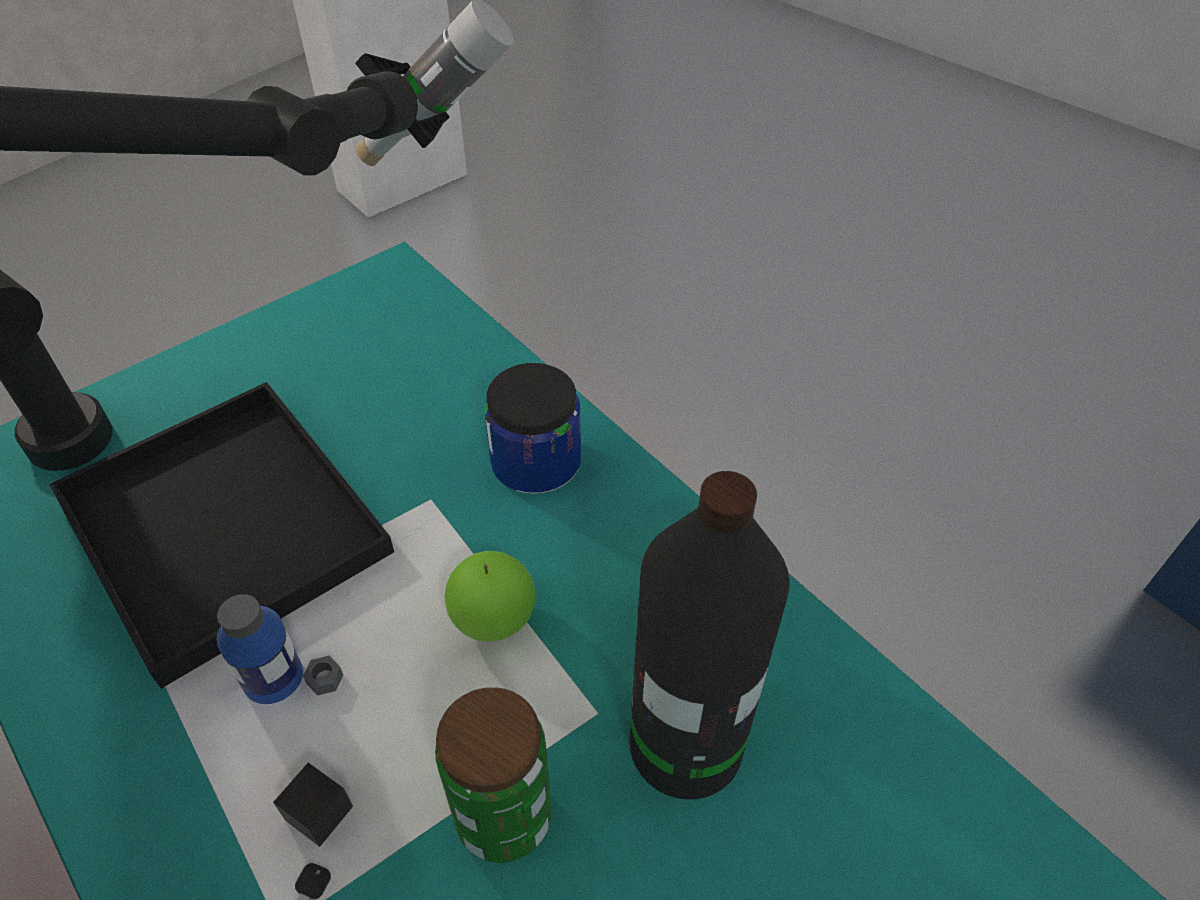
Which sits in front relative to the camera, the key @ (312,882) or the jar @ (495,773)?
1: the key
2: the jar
2
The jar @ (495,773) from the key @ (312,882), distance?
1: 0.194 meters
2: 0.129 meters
1
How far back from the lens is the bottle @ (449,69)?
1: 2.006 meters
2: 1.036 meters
2
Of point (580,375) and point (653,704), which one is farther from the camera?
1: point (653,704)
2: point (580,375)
2
